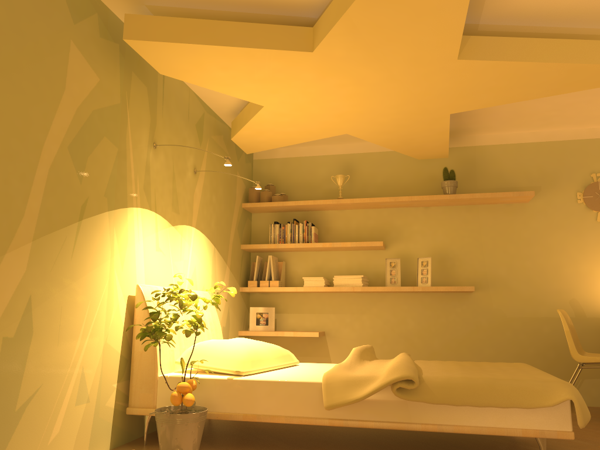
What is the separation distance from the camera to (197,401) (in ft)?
9.21

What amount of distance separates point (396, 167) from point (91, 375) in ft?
11.0

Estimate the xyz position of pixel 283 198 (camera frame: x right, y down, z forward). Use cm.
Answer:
(-16, -26, 507)

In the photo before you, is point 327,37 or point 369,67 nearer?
point 327,37

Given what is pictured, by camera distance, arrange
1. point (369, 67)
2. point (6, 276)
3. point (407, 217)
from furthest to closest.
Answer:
1. point (407, 217)
2. point (369, 67)
3. point (6, 276)

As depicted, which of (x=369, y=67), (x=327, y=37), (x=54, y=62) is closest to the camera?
(x=54, y=62)

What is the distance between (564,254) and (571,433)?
2.50 metres

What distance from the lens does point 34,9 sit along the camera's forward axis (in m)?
2.33

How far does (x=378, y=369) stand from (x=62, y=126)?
209 centimetres

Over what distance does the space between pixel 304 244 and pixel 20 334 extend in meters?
2.87

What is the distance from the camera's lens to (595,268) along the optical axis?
14.6ft

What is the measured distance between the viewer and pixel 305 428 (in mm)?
3376

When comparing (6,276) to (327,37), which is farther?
(327,37)

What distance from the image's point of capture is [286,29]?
2.88 m

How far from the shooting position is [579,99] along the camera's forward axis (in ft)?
13.3

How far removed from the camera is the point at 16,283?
7.14ft

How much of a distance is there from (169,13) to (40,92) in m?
0.95

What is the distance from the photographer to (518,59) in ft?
9.71

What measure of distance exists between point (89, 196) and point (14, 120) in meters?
0.58

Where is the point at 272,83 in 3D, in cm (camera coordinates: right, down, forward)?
(-17, -89, 326)

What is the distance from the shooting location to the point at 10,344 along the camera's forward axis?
2.14m

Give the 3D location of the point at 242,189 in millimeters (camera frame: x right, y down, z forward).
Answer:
(-551, -342, 5013)

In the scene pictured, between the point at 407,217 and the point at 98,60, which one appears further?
the point at 407,217
